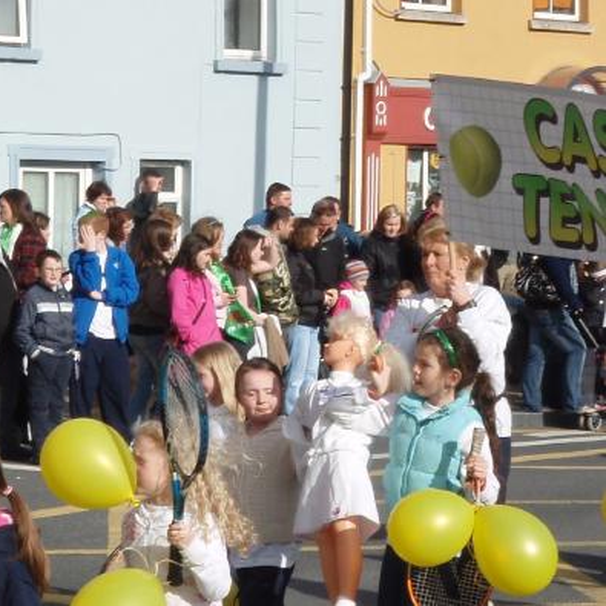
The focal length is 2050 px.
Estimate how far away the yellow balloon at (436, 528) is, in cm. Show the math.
Edges: (385, 527), (473, 527)
True size ≈ 31.7 cm
Apparent size = 473 - 385 = 88 px
Distance from the camera = focal length · true size / apparent size = 2050 · 31.7 / 88 = 738.5 cm
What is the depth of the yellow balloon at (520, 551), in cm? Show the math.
Edges: (515, 506), (515, 596)
True size ≈ 31.9 cm
Apparent size = 596 - 506 = 90 px
Distance from the camera = focal length · true size / apparent size = 2050 · 31.9 / 90 = 726.6 cm
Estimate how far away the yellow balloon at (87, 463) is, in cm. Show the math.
Edges: (39, 463), (135, 463)
True size ≈ 30.8 cm
Apparent size = 135 - 39 = 96 px
Distance from the camera = focal length · true size / apparent size = 2050 · 30.8 / 96 = 657.7 cm
